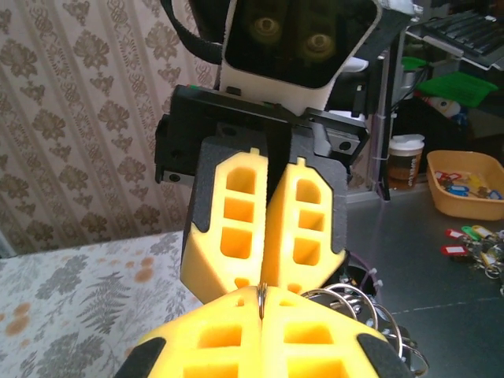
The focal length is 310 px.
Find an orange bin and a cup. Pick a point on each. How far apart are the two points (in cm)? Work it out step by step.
Orange bin: pixel (482, 165), depth ≈ 82.1 cm
Cup: pixel (405, 147), depth ≈ 77.4 cm
Offset in the image plane ≈ 23.8 cm
Depth offset = 82.1 − 77.4 = 4.7 cm
Total distance = √(offset in the image plane² + depth offset²) = √(23.8² + 4.7²) = 24.3 cm
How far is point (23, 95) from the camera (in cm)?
63.2
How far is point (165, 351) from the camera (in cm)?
6.0
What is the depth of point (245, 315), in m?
0.073
